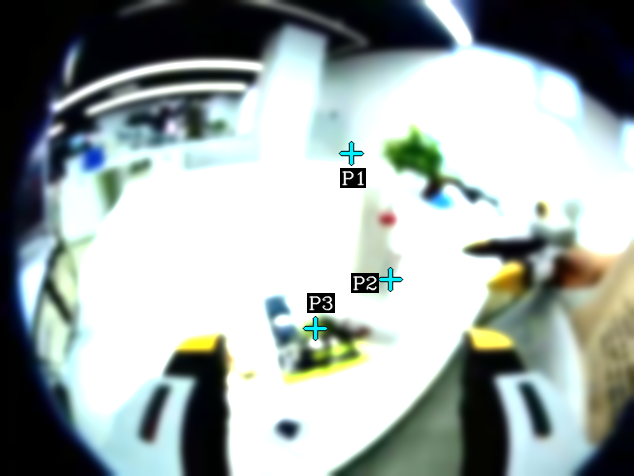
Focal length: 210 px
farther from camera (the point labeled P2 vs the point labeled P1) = point labeled P1
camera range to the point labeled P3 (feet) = 1
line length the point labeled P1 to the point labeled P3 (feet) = 10
